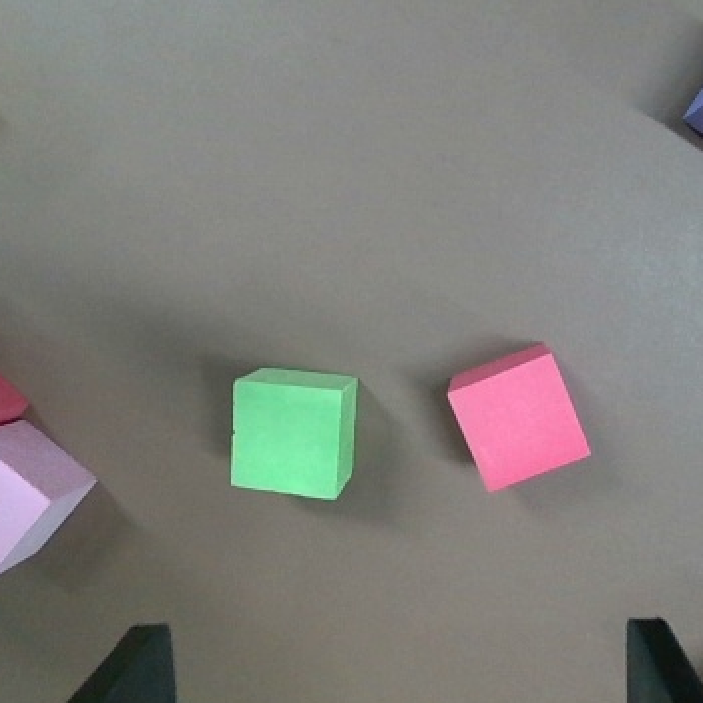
To put a marker next to the pink block at pixel (512, 405) on the side nearest the green block at pixel (291, 417), should it go on the left or right of the pink block at pixel (512, 405) in the photo?
Left.

Which horizontal direction in the image must a gripper holding the pink block at pixel (512, 405) go to deliver it to the green block at pixel (291, 417), left or right?
Left.

